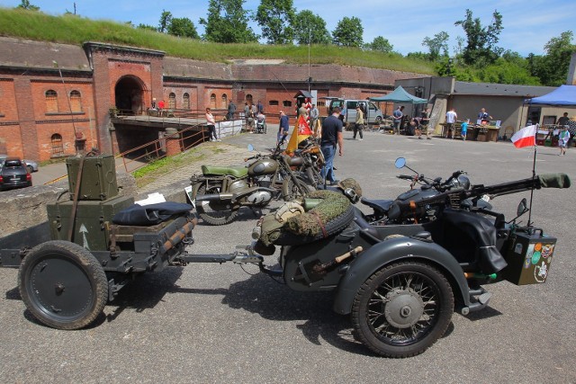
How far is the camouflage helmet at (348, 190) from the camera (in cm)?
464.5
